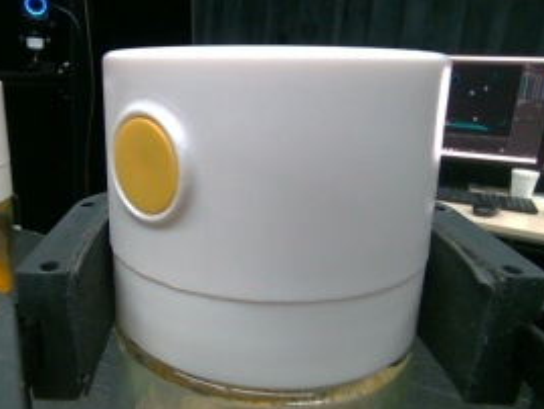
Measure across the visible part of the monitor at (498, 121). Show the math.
Actual span ≈ 35.4 cm
Endpoints: (494, 160), (505, 58)
Apparent span = √((505 - 494)² + (160 - 58)²) = 103 px
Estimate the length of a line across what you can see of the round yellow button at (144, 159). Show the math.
Actual span ≈ 1.4 cm
Endpoints: (136, 119), (155, 214)
Apparent span = √((155 - 136)² + (214 - 119)²) = 97 px
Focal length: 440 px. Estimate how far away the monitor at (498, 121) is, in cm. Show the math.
Distance from the camera = focal length · actual span / apparent span = 440 · 35.4 / 103 = 151.2 cm
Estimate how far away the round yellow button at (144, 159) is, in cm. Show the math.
Distance from the camera = focal length · actual span / apparent span = 440 · 1.4 / 97 = 6.4 cm
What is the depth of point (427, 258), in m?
0.078
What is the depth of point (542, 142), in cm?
147.4
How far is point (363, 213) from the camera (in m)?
0.061
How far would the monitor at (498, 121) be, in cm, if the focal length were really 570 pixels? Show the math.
Distance from the camera = focal length · actual span / apparent span = 570 · 35.4 / 103 = 195.9 cm
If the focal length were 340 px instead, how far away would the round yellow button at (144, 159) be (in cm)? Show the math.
Distance from the camera = focal length · actual span / apparent span = 340 · 1.4 / 97 = 4.9 cm
